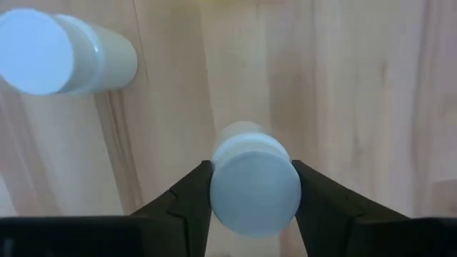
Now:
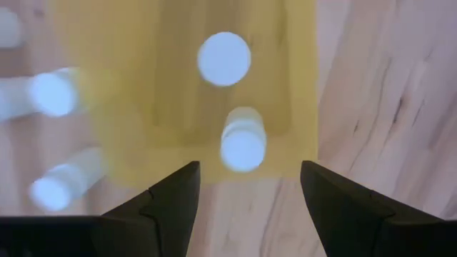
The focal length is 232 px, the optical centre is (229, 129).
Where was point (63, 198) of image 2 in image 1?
[59, 62]
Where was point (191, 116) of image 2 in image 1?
out of view
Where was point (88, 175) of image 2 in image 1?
[102, 41]
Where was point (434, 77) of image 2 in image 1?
out of view
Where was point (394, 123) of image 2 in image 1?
out of view
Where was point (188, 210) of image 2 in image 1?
on the gripper
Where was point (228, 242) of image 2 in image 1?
[355, 149]
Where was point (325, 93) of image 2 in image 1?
out of view
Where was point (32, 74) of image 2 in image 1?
out of view
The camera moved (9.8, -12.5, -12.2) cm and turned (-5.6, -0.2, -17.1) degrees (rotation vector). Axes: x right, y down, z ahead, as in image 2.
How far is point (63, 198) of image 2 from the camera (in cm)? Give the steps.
In image 1: (59, 62)
Lens distortion: small
With the camera's turn undone = (59, 62) rotated by (5.6, 0.2, 17.1) degrees = (84, -13)
Parallax in y = -13 - 198 = -211 px
Pixels from centre = -13 - 129 = -142 px
Depth = (focal length * move down - pixels from centre * move ahead) / parallax = (232 * (-12.5) - (-142) * (-12.2)) / (-211) = (-2900 - 1732.4) / (-211) = -4632.4 / (-211) = 22.0 cm
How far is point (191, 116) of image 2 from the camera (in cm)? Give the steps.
In image 1: out of view, so can't triangulate
Estimated depth: about 25.6 cm
